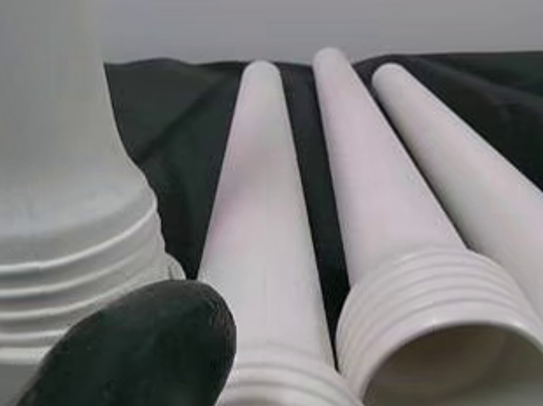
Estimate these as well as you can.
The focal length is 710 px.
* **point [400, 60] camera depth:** 19.2 inches.
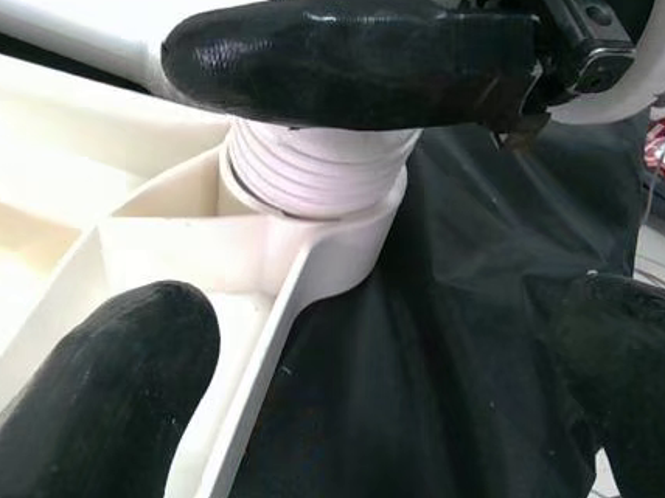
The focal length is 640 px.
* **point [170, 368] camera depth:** 3.1 inches.
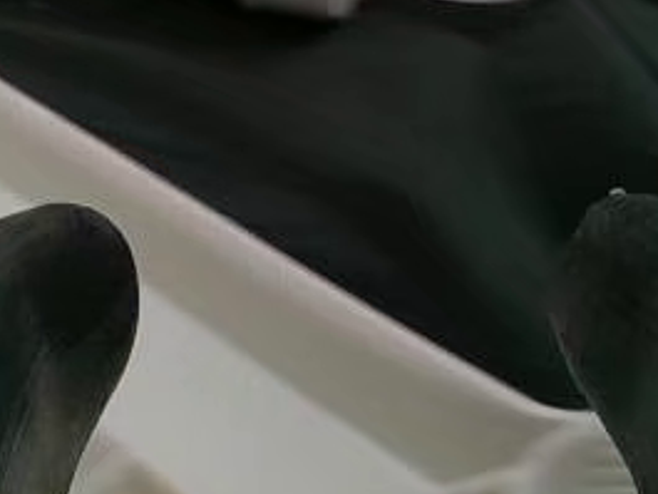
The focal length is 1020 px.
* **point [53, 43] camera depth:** 11.5 inches.
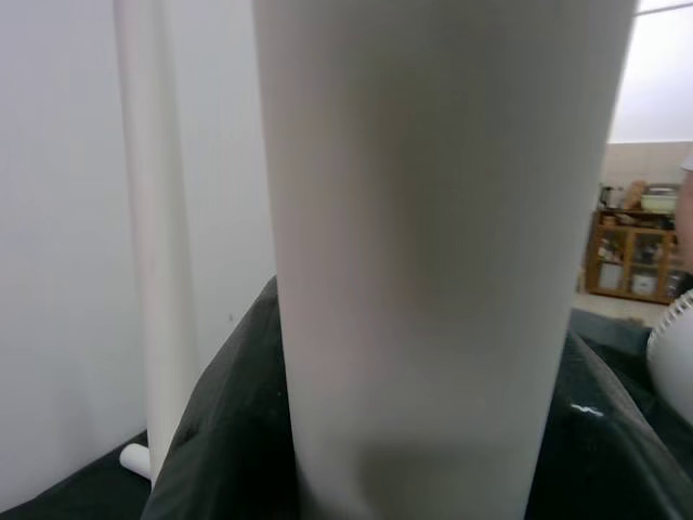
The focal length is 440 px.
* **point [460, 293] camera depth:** 2.2 inches.
